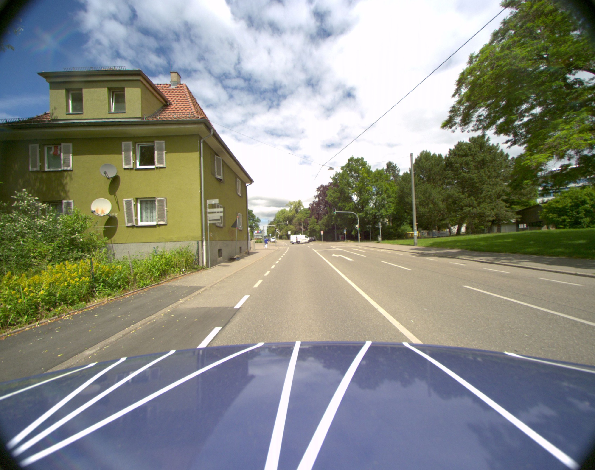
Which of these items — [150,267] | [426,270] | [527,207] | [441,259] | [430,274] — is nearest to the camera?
[150,267]

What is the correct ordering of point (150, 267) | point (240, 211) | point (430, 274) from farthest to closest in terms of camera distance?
1. point (240, 211)
2. point (430, 274)
3. point (150, 267)

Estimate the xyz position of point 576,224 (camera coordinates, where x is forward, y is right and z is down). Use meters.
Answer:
(21.91, 29.12, -1.33)

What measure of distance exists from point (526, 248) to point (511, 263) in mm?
5385

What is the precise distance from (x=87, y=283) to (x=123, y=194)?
21.0 ft

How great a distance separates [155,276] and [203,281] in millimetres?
1585

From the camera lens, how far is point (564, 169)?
13.1 metres

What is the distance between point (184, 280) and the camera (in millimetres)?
8248

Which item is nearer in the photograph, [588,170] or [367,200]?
[588,170]

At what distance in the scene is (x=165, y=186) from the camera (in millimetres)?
9993

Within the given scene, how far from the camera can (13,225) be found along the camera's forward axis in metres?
6.20

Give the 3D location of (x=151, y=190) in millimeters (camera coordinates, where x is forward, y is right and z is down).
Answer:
(9935, -7009, -2242)

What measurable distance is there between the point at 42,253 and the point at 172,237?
432 cm

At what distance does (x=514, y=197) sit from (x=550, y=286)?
44.0m

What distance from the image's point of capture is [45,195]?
9.97m

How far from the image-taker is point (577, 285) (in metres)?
6.24

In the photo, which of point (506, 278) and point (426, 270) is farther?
point (426, 270)

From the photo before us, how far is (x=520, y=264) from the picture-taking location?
9.56 m

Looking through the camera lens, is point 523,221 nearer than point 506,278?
No

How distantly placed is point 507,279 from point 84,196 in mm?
17895

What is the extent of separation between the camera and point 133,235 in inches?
392

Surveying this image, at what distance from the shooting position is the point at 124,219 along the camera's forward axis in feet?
32.5

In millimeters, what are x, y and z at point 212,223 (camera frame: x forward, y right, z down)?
(10123, -4171, -669)
